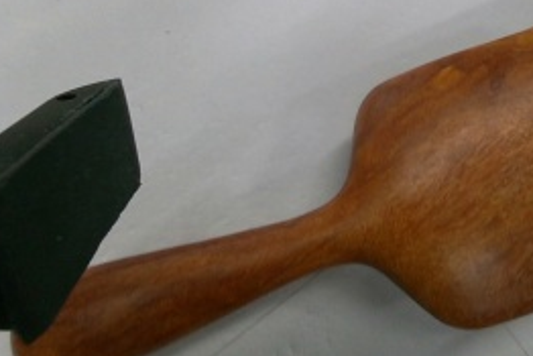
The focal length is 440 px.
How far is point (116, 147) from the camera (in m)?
0.08
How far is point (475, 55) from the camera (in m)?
0.14
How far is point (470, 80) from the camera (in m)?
0.14
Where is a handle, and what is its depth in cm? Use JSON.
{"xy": [145, 298], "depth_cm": 12.5}
